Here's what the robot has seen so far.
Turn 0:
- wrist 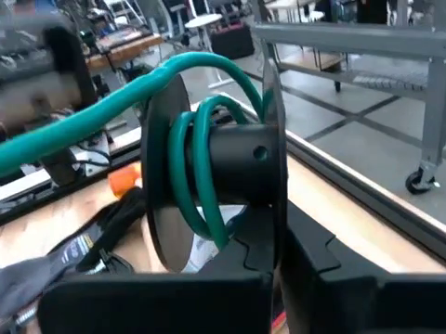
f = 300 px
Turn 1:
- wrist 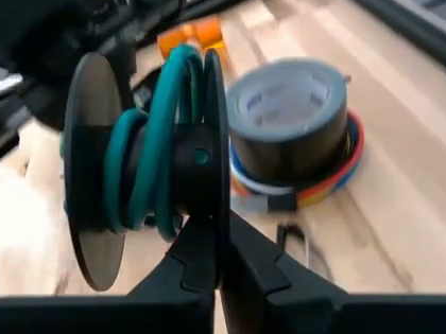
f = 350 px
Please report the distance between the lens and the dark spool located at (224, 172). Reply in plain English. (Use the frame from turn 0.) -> 0.10 metres, roughly.
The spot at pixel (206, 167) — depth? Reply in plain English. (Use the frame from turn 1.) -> It's about 0.10 metres away.
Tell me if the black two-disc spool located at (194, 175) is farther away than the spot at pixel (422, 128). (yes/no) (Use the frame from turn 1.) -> No.
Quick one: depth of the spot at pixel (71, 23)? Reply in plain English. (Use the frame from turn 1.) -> The camera is 0.18 metres from the spot at pixel (71, 23).
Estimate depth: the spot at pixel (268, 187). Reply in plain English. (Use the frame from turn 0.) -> 0.10 metres from the camera.
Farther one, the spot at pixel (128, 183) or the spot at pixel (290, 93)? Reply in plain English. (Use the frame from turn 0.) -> I think the spot at pixel (290, 93).
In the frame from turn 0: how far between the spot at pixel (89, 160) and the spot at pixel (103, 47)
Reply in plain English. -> About 1.67 metres, straight-line.
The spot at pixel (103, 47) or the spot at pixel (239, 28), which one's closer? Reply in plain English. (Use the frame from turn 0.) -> the spot at pixel (103, 47)
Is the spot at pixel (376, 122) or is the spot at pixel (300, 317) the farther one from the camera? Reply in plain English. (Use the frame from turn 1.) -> The spot at pixel (376, 122) is deeper.
